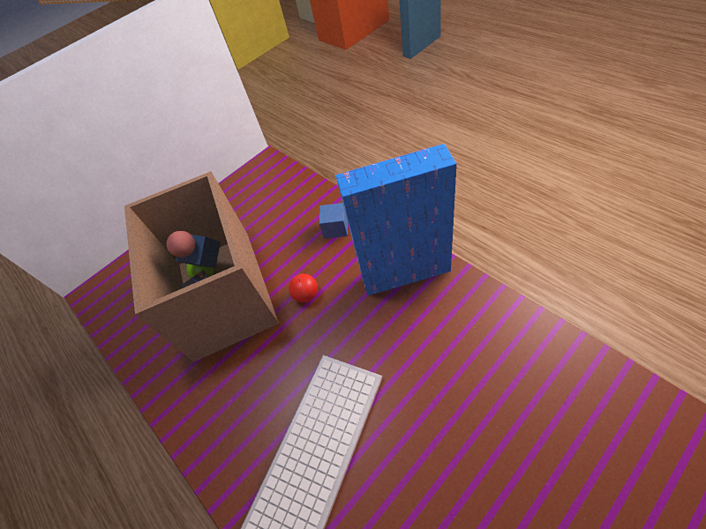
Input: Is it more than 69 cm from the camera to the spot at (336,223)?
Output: Yes
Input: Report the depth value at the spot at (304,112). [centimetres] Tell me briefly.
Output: 250.4 cm or so.
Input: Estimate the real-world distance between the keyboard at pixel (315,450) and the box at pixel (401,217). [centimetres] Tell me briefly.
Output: Around 44.6 cm.
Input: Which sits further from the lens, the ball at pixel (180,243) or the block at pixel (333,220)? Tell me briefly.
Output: Probably the block.
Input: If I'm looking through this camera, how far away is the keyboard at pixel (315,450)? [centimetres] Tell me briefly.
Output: Looks like 74.4 cm.
